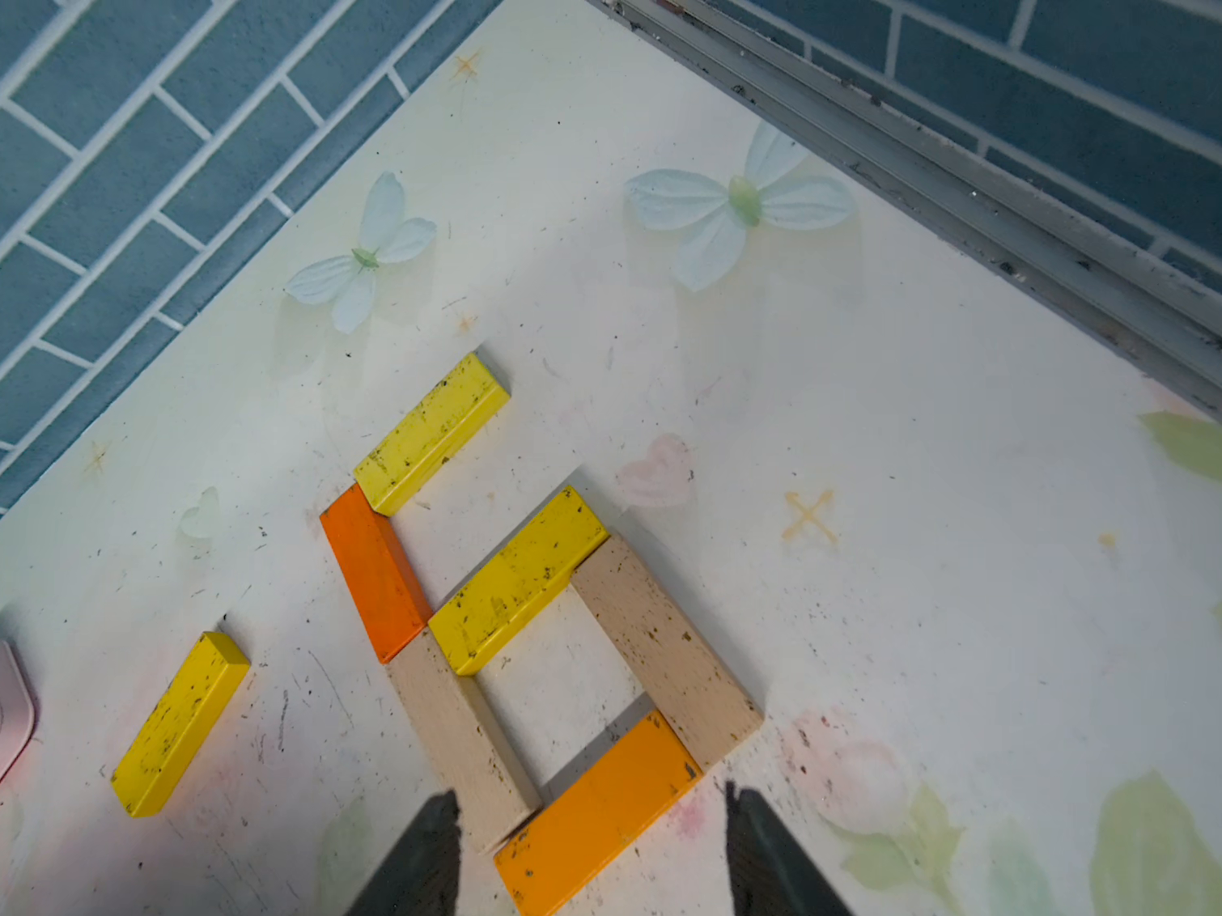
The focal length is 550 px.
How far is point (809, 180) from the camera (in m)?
0.268
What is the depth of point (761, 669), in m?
0.216
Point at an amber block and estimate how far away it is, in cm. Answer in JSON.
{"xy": [596, 829], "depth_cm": 20.9}
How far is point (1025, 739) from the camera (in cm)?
18.2
